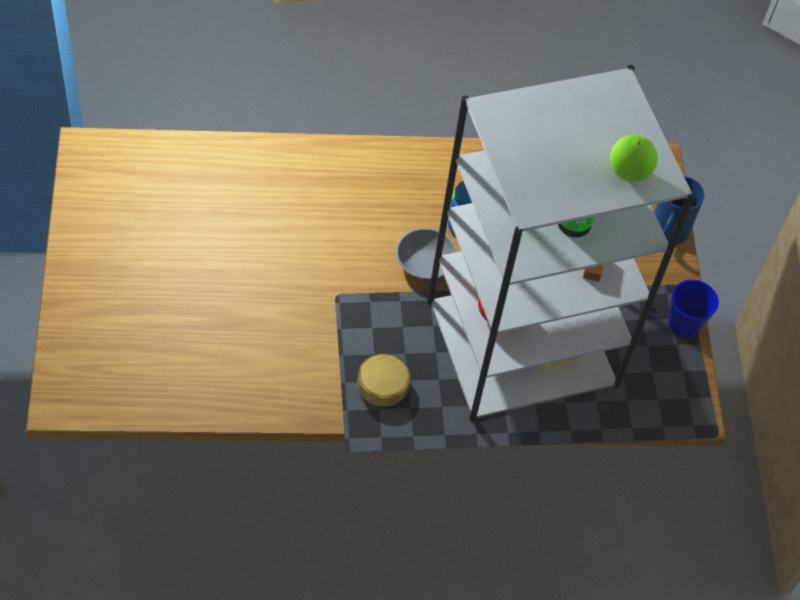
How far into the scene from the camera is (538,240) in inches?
89.35

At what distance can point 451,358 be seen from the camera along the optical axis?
262.2 cm

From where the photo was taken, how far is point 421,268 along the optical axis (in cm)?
271.5

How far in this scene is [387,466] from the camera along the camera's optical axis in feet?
10.623

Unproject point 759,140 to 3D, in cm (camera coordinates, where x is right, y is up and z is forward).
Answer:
(86.8, 38.5, 378.3)

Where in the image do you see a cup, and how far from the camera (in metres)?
[691, 307], 2.701 metres

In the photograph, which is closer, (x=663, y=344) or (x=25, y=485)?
(x=663, y=344)

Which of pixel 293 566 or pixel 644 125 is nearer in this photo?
pixel 644 125

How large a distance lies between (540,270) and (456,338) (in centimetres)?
42.7

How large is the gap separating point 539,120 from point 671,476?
50.51 inches

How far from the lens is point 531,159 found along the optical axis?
7.147 feet

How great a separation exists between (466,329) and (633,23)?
171.2 centimetres

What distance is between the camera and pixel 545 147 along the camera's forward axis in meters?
2.192

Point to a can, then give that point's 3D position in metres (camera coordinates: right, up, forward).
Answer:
(383, 380), at (-0.027, -0.131, 2.554)

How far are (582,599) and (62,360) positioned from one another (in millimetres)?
1176

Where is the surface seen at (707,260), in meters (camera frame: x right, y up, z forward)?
(0.703, 0.090, 3.580)

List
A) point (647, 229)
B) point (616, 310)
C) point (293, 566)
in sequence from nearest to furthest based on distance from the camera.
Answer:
point (647, 229)
point (616, 310)
point (293, 566)

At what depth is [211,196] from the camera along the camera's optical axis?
276.9 cm

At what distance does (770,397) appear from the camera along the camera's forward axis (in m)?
3.233
